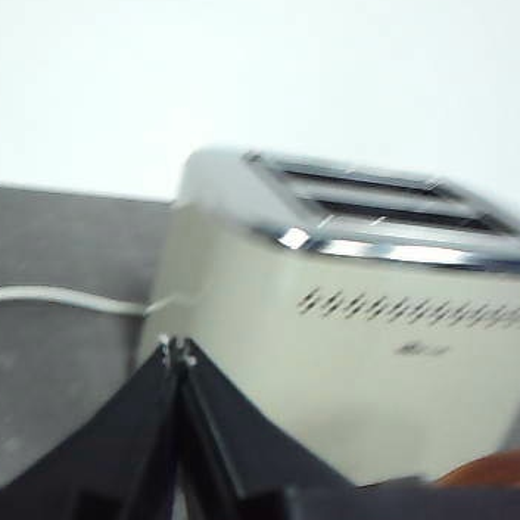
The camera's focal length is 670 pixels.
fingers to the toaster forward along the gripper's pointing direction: 200mm
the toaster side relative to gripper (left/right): right
